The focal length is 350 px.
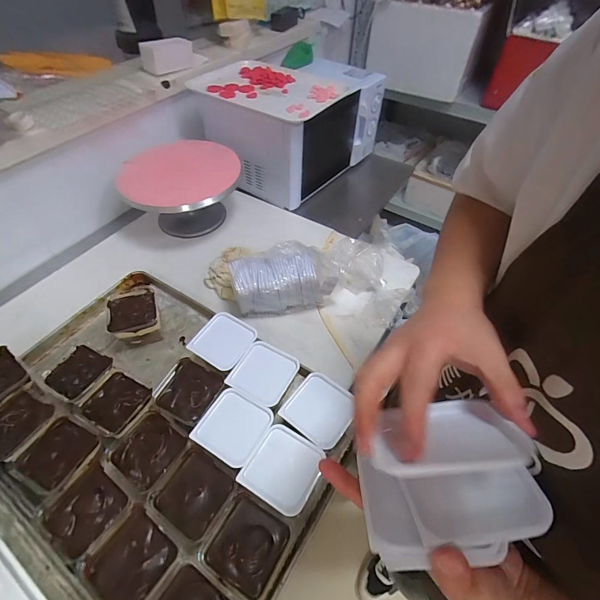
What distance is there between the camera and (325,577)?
1172mm

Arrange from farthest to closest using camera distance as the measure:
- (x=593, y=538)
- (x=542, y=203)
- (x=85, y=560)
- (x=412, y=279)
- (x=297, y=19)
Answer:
(x=297, y=19) > (x=412, y=279) > (x=85, y=560) > (x=542, y=203) > (x=593, y=538)

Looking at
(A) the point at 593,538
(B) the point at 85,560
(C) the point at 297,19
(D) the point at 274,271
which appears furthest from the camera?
(C) the point at 297,19

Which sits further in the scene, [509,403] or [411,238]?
[411,238]

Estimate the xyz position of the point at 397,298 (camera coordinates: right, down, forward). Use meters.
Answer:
(0.204, -0.003, 0.726)

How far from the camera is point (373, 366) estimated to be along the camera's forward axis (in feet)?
0.87

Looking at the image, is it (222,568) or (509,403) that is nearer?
(509,403)

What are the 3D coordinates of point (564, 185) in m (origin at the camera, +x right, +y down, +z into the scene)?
(0.191, -0.083, 0.251)

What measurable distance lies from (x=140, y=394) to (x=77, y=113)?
0.63 meters

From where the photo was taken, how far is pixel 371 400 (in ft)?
0.81

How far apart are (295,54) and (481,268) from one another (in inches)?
39.88

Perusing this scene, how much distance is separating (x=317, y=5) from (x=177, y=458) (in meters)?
1.77

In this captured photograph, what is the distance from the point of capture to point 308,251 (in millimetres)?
742

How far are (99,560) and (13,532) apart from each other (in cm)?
14.9

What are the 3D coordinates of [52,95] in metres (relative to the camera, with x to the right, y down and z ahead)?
(-0.565, -0.468, 0.771)

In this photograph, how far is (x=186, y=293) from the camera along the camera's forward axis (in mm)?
779

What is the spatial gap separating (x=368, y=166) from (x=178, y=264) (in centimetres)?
74.0

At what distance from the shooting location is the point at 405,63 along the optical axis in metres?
1.43

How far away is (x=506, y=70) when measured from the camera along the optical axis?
1418mm

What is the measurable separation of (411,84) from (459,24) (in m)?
0.26

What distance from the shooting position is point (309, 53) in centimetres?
107.1

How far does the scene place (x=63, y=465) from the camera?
499 millimetres

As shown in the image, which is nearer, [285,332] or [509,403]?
[509,403]
